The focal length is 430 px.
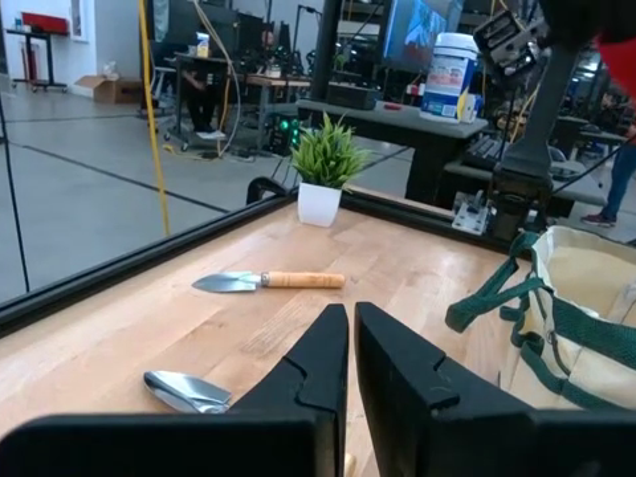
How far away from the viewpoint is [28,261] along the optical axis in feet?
6.846

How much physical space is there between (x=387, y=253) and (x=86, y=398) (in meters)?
0.444

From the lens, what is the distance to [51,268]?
2.071 meters

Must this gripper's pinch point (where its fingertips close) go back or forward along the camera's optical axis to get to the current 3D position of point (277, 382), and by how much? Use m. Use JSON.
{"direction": "back", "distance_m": 0.044}

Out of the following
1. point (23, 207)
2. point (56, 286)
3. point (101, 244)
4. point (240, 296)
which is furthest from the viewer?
point (23, 207)

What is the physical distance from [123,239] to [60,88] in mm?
4332

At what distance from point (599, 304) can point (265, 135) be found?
5022 millimetres

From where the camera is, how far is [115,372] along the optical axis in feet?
1.073

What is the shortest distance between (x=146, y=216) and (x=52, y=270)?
2.872 feet

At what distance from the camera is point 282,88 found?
490.8cm

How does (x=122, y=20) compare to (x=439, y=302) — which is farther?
(x=122, y=20)

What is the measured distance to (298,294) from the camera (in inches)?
19.13

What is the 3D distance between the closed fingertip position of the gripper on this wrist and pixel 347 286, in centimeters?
41.6

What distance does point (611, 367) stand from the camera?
222 mm

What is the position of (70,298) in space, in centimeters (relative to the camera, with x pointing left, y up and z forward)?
(23.2, -5.7, 39.4)

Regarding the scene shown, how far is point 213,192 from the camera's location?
3.535 m

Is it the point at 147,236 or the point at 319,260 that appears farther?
the point at 147,236

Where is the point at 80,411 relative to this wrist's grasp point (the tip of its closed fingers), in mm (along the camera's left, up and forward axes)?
(170, -98, 177)

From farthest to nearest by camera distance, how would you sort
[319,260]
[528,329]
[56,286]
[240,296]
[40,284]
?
[40,284]
[319,260]
[240,296]
[56,286]
[528,329]

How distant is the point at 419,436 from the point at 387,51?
1.164m

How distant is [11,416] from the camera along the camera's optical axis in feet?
0.895

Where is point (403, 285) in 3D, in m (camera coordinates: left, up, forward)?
(-0.109, -0.060, 0.551)

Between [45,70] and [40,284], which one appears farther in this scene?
[45,70]

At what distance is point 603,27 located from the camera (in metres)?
0.284

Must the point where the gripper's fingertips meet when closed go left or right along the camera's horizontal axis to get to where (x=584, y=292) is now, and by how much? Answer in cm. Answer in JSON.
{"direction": "right", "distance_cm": 20.1}

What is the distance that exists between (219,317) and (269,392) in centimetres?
37.2

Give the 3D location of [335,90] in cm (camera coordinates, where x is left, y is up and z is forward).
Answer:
(-4.8, 40.1, 116.9)
